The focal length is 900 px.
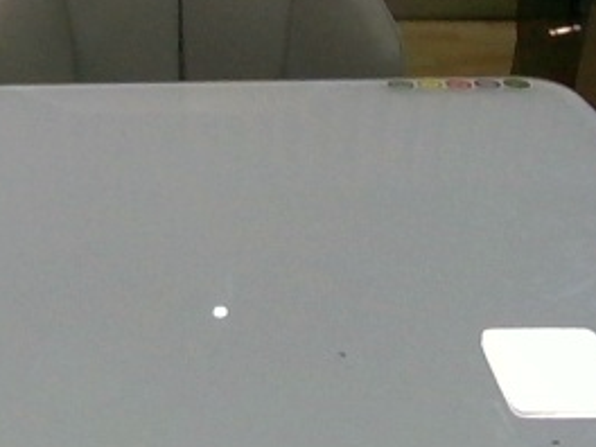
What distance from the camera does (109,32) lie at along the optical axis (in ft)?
3.02

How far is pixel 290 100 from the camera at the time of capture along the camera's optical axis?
0.86 m

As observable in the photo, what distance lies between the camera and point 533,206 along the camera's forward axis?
70.8cm

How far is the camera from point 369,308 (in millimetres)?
579

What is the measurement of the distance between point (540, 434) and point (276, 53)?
0.56m

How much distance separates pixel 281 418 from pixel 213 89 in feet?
1.50

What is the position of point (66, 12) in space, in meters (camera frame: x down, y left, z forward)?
(-0.221, 0.241, 0.913)

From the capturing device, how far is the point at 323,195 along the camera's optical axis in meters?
0.70

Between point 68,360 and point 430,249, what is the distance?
26.5 centimetres

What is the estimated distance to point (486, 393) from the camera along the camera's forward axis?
516 mm

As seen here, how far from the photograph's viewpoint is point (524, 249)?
65.2 cm

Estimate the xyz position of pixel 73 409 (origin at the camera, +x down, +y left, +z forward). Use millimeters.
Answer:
(101, 122, 477)

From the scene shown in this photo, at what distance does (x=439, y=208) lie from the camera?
696 millimetres

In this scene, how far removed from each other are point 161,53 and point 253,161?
24.4cm

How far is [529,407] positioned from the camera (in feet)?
1.67

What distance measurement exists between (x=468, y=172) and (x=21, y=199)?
1.169ft

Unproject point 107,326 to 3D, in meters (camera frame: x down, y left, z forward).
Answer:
(0.063, 0.117, 0.544)
